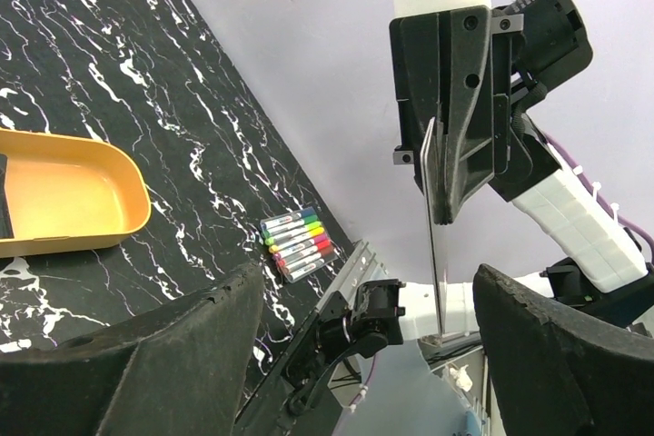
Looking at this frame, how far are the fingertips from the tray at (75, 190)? Roughly 0.373 m.
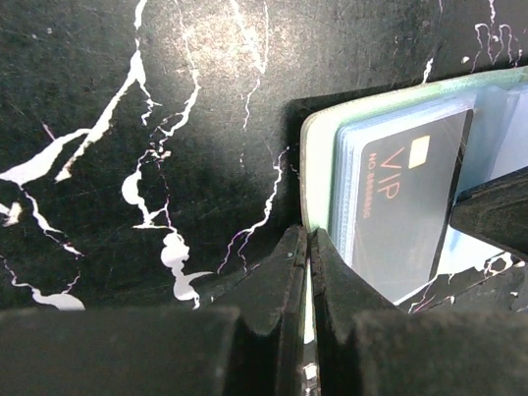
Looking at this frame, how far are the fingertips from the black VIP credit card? Roughly 0.043 m.
